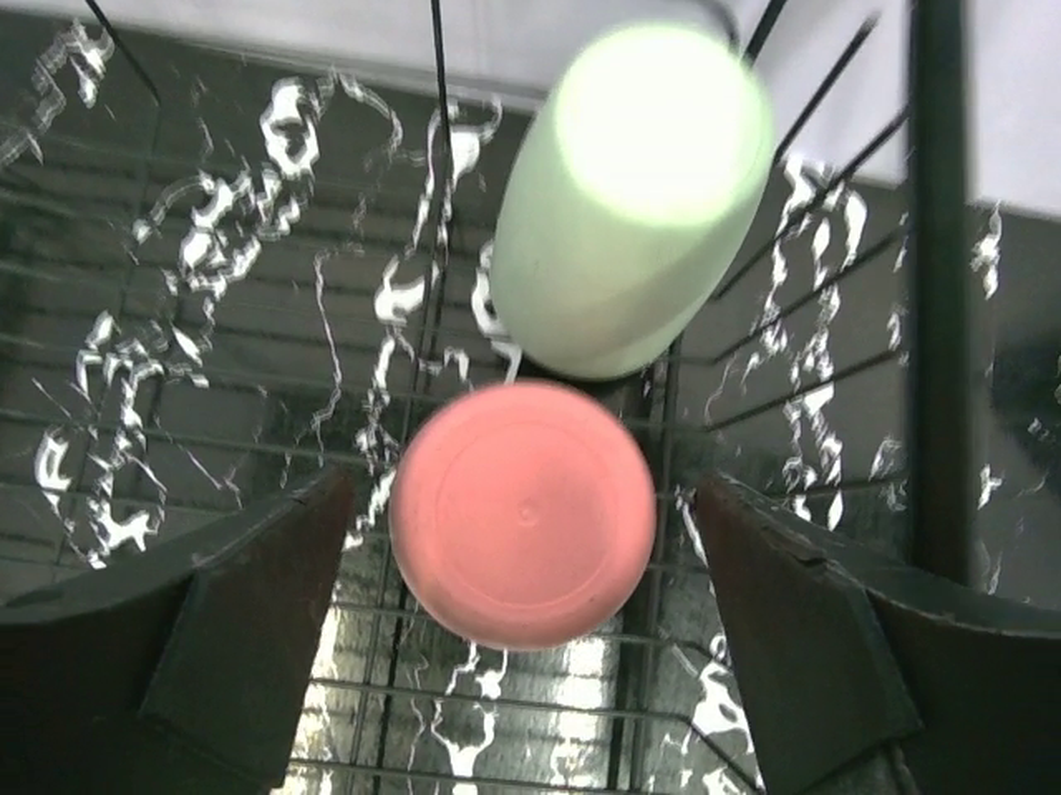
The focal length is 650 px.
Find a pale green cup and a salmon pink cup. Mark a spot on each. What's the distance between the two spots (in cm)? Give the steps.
Pale green cup: pixel (630, 199), depth ≈ 14.4 cm
Salmon pink cup: pixel (523, 514), depth ≈ 12.8 cm
Offset in the image plane ≈ 7.1 cm
Depth offset = 14.4 − 12.8 = 1.6 cm
Distance = √(offset in the image plane² + depth offset²) = √(7.1² + 1.6²) = 7.3 cm
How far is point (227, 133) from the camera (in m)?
0.280
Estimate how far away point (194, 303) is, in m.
0.266
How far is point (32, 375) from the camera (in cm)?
25.8
